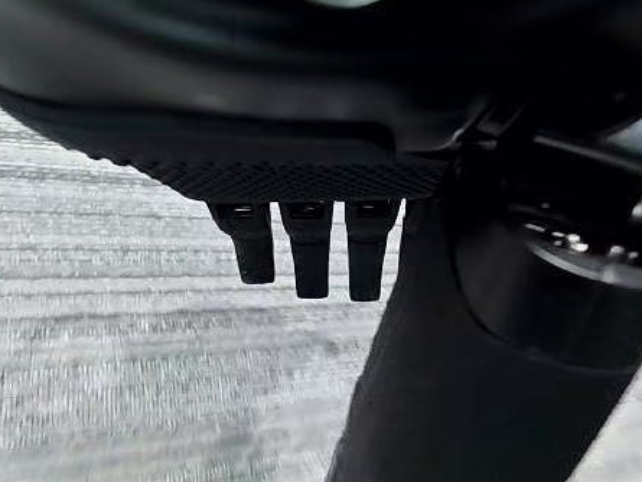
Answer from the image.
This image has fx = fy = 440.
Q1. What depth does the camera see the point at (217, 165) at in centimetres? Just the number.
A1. 7.3

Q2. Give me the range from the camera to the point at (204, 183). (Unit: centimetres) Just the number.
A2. 8.0

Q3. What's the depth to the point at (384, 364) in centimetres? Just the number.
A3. 7.9

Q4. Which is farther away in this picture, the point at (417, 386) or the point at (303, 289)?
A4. point at (303, 289)

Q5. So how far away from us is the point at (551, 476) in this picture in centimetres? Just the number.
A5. 7.0

